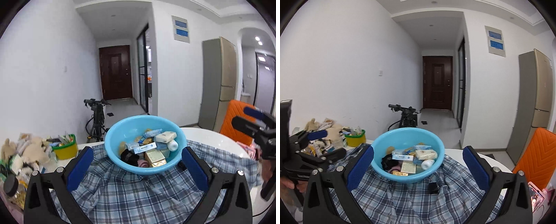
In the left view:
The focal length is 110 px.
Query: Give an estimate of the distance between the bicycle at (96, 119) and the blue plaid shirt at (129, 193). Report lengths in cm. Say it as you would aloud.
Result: Ninety-five centimetres.
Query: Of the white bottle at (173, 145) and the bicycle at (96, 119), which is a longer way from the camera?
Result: The bicycle.
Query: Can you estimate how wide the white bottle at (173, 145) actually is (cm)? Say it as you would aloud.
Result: Four centimetres.
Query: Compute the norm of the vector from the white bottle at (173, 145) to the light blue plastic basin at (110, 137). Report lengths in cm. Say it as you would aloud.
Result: Twenty-four centimetres.
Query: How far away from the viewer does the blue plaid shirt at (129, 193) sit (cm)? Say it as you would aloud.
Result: Twenty-nine centimetres.
